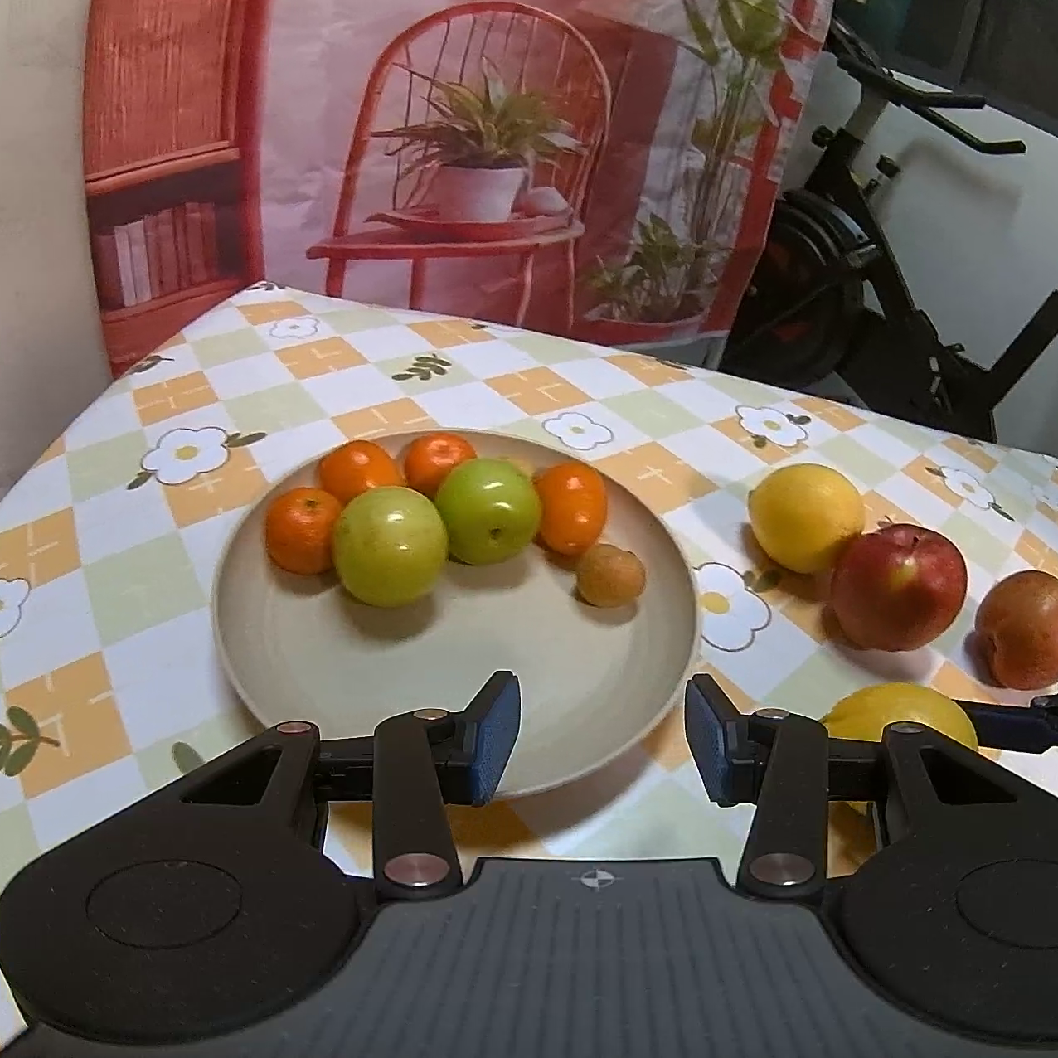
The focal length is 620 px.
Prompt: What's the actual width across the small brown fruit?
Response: ~2.9 cm

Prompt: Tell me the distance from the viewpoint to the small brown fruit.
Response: ~25.4 cm

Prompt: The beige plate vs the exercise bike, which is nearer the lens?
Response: The beige plate

